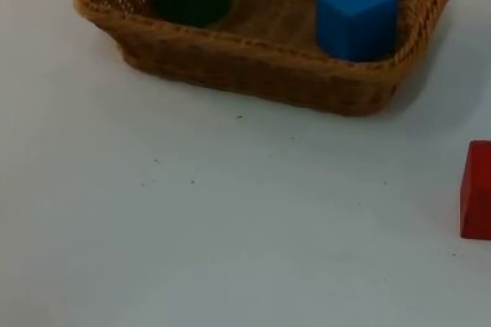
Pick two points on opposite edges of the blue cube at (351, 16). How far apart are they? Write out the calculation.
Actual size: about 6.7 cm
Edge pixels: (317, 15), (397, 18)
Size in the image = sqrt((397 - 317)^2 + (18 - 15)^2) = 80 px
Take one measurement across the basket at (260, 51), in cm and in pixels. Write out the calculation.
Actual size: about 26.3 cm
Edge pixels: (105, 32), (432, 32)
Size in the image = 432 - 105 = 327 px
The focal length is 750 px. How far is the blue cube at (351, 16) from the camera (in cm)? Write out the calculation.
Depth = focal length * actual size / size in the image = 750 * 6.7 / 80 = 62.8 cm
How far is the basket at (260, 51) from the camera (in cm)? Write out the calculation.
Depth = focal length * actual size / size in the image = 750 * 26.3 / 327 = 60.3 cm
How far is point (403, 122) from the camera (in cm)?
61.1
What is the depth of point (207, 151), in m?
0.60
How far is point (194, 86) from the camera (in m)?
0.66
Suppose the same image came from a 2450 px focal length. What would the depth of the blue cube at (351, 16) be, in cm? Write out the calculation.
Depth = focal length * actual size / size in the image = 2450 * 6.7 / 80 = 205.2 cm
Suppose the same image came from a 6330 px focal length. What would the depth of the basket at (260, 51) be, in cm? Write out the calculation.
Depth = focal length * actual size / size in the image = 6330 * 26.3 / 327 = 509.1 cm
